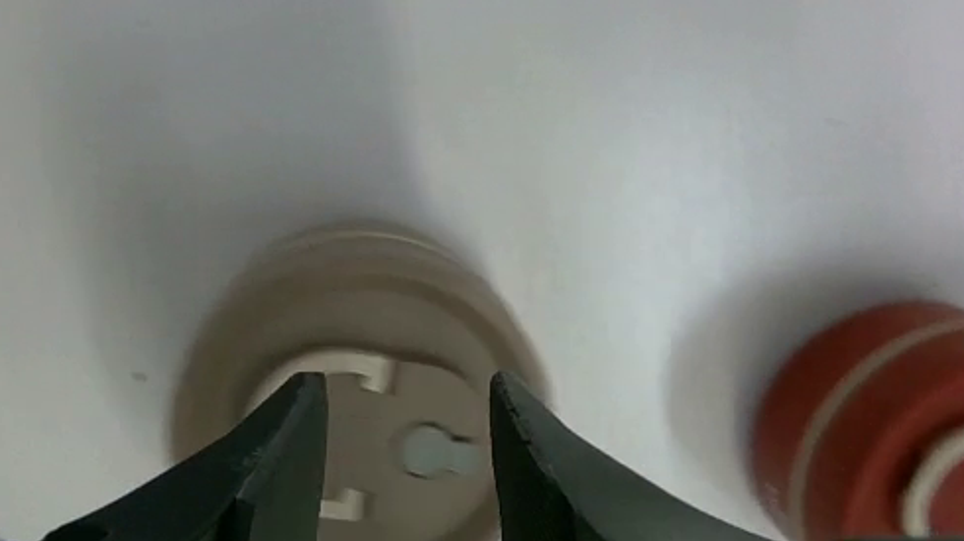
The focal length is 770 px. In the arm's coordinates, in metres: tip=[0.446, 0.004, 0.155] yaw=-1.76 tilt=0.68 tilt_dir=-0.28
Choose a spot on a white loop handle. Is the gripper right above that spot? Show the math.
White loop handle: pixel (963, 443)
Where the gripper would land: (386, 313)
Error right in the image ≈ 0.185 m
Error up in the image ≈ -0.048 m
Image right, in the arm's axes = (cos(yaw), sin(yaw)) = (cos(-1.76), sin(-1.76)) = (-0.188, -0.982)
Image up, in the arm's axes = (-sin(yaw), cos(yaw)) = (0.982, -0.188)
Move = error right · image right + error up · image up = 0.185 · (-0.188, -0.982) + (-0.048) · (0.982, -0.188) = (-0.082, -0.173) m
New position = tip + move = (0.446, 0.004) + (-0.082, -0.173) = (0.364, -0.169) m
Distance to move = √((-0.082)² + (-0.173)²) = 0.191 m
Lined up (within 0.02 m)? 0.191 ≥ 0.02, so no
